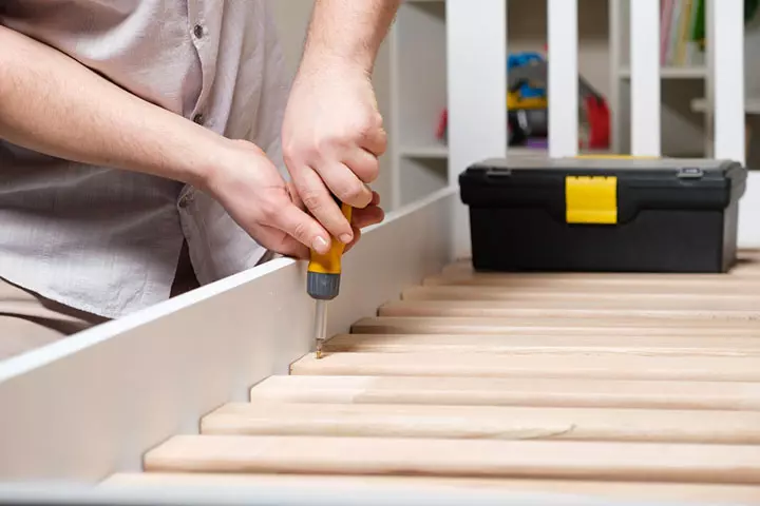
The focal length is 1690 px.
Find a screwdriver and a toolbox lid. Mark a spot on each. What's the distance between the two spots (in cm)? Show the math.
Screwdriver: pixel (325, 280), depth ≈ 153.0 cm
Toolbox lid: pixel (603, 183), depth ≈ 198.8 cm
Difference in the image plane ≈ 32.9 cm
Depth difference = 198.8 - 153.0 = 45.8 cm
Total distance = sqrt(difference in the image plane^2 + depth difference^2) = sqrt(32.9^2 + 45.8^2) = 56.4 cm
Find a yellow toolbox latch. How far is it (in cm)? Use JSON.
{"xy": [591, 199], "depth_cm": 199.4}
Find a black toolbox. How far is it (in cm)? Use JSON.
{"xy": [603, 213], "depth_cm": 198.7}
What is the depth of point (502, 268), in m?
2.01
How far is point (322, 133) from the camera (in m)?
1.51
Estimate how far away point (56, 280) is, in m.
1.59
